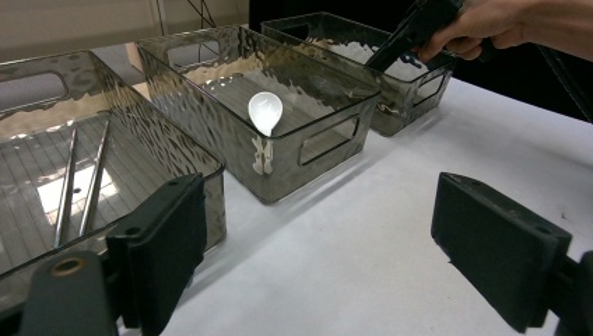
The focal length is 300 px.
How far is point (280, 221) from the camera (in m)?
0.27
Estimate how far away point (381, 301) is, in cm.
21.8
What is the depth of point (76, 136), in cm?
33.2
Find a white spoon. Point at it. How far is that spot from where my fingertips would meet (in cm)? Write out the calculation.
Where the fingertips would meet: at (324, 185), depth: about 11.2 cm
White spoon: at (265, 101), depth: about 38.4 cm
Forward = object depth - fingertip depth = 38.4 - 11.2 = 27.2 cm
Right of the fingertips: about -4.9 cm
Down from the fingertips: about -9.0 cm
Straight-line distance = sqrt(forward^2 + right^2 + down^2) = sqrt(27.2^2 + (-4.9)^2 + (-9.0)^2) = 29.1 cm
